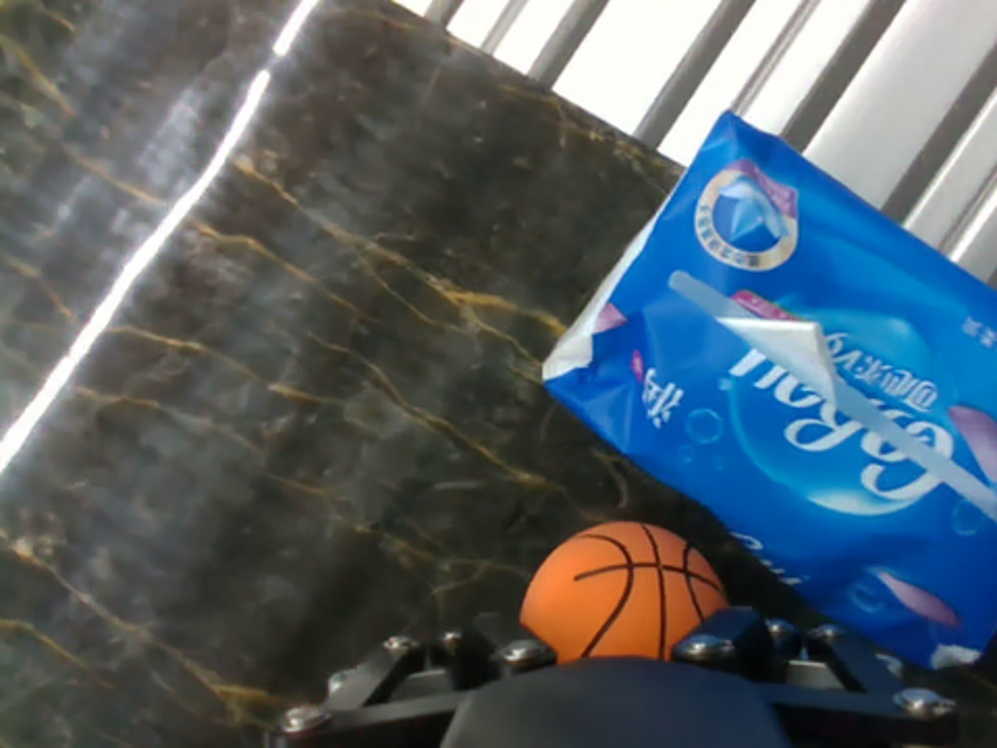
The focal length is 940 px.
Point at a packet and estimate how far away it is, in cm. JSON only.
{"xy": [804, 370], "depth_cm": 24.0}
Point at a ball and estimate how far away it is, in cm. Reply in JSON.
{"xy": [626, 591], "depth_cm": 24.4}
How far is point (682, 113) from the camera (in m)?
0.305
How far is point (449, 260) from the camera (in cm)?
30.5
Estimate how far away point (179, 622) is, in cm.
30.6
